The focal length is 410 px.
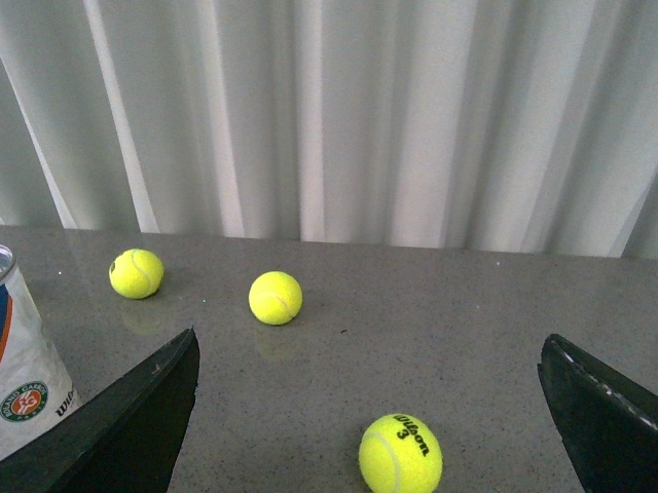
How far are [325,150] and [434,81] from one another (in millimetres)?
187

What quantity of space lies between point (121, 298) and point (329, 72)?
17.09 inches

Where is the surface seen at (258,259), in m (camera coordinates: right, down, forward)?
(-0.117, 0.013, 0.676)

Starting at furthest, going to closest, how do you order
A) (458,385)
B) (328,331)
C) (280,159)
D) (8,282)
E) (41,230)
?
(41,230), (280,159), (328,331), (458,385), (8,282)

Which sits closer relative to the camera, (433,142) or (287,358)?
(287,358)

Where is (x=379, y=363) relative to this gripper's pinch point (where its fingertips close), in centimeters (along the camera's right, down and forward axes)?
(5.1, 10.8, 37.6)

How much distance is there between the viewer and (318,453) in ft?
1.237

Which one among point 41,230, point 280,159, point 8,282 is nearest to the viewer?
point 8,282

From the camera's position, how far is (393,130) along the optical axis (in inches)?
25.49

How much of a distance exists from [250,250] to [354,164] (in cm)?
22.7

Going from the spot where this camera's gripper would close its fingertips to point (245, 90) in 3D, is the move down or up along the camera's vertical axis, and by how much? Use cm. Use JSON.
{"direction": "up", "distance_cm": 26.1}

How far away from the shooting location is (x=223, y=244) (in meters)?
0.715

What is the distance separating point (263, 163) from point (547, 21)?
45.6 centimetres

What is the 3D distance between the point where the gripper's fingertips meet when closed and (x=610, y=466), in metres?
0.055

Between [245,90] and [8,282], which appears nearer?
[8,282]

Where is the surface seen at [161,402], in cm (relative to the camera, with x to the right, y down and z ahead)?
(-3.3, 3.0, 8.0)

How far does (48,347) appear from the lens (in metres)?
0.309

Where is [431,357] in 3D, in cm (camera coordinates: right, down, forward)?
(12.1, 12.6, 48.5)

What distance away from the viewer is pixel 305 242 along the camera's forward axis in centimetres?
72.9

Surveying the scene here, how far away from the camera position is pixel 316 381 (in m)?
0.452

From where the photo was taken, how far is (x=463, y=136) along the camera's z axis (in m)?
0.634

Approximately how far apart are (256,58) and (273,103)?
0.070 meters

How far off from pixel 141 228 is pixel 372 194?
0.427 metres

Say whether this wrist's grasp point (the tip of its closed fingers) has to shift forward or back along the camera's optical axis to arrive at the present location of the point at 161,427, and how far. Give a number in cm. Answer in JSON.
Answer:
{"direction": "back", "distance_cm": 1.9}

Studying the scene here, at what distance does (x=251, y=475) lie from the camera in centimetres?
35.8

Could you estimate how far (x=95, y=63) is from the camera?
0.610 metres
